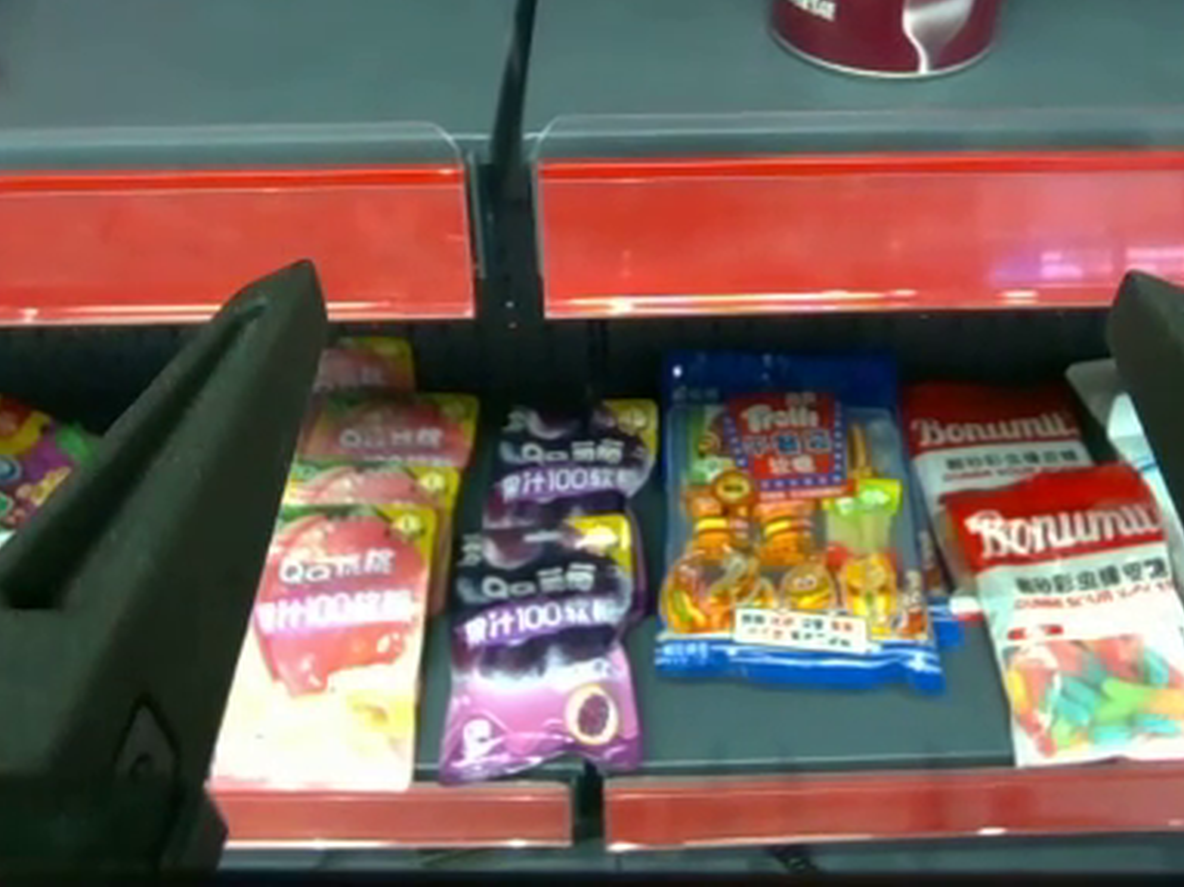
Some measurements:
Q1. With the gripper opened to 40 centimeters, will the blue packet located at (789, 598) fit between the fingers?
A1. Yes.

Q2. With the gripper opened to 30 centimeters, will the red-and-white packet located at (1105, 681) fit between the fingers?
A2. Yes.

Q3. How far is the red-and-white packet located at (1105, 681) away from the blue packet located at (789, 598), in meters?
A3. 0.186 meters.

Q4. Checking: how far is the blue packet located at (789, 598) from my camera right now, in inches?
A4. 23.6 inches.

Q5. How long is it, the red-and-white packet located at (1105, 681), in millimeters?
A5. 169 millimeters.

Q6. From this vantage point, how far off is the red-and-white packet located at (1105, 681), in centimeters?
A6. 57.7 centimeters.

